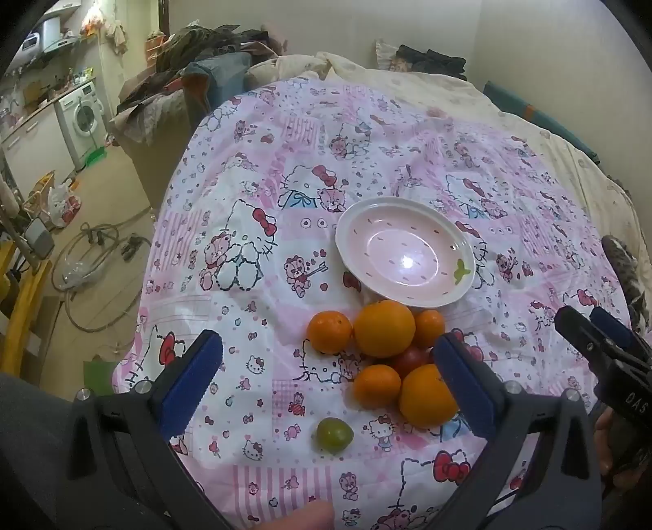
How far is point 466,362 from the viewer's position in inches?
3.02

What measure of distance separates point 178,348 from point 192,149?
0.340 m

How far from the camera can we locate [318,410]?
0.199 metres

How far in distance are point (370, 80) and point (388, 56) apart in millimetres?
759

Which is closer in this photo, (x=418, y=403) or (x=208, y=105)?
(x=418, y=403)

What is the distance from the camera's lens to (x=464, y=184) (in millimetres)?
460

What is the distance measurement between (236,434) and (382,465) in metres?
0.128

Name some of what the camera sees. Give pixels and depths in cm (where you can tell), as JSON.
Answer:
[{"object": "mandarin", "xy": [376, 386], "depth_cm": 19.7}, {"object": "red tomato-like fruit", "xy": [412, 359], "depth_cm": 22.7}, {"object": "small green fruit", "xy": [334, 434], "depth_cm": 16.9}, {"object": "empty pink strawberry-pattern plate", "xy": [406, 251], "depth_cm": 34.6}, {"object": "front-loading washing machine", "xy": [82, 118]}]

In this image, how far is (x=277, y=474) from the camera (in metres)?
0.150

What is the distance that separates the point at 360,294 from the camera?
0.946 feet

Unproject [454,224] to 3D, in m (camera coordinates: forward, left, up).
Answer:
(0.354, -0.198, 0.057)

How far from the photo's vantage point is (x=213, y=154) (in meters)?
0.402

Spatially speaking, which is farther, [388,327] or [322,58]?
[322,58]

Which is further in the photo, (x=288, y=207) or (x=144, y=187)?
(x=144, y=187)

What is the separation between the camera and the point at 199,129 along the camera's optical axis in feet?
1.233

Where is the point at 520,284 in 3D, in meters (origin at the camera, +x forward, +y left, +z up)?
(0.326, -0.321, -0.038)

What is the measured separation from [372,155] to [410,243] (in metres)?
0.225

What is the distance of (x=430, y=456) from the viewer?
162 mm
